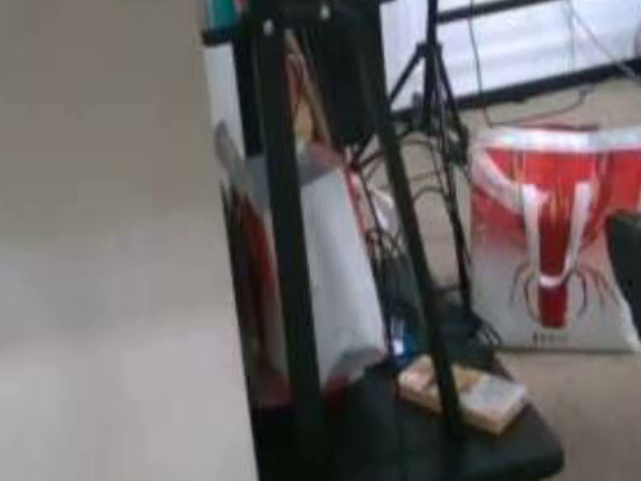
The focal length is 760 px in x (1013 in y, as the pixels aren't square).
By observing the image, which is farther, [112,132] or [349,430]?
[349,430]

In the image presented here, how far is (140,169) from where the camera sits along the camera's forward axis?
2.733 ft

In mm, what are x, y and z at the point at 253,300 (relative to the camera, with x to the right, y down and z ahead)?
(-108, 74, 1208)

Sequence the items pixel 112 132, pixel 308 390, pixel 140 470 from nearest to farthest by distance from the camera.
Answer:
pixel 112 132 < pixel 140 470 < pixel 308 390

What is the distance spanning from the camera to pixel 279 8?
0.95 m

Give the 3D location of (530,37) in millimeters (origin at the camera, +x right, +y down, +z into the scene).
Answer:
(824, -601, 3094)

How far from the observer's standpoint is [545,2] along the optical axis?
289.3cm

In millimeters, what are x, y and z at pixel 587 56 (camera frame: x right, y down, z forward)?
(1061, -553, 3152)

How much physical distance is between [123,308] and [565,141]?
0.88 meters

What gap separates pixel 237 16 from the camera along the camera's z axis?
97.4 centimetres

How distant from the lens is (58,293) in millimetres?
846

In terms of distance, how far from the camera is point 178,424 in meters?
0.91

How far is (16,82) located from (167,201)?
0.636 feet

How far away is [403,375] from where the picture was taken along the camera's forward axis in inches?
49.79

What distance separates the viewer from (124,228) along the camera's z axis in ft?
2.77

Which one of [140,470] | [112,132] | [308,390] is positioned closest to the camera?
[112,132]

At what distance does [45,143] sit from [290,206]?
33.4cm

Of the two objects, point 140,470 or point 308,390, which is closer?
point 140,470

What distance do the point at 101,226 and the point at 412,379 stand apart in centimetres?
59.7

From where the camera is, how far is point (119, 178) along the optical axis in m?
0.83

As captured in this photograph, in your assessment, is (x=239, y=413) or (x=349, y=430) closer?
(x=239, y=413)

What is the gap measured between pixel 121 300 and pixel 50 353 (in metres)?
0.10

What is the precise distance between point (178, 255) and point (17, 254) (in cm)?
18.3
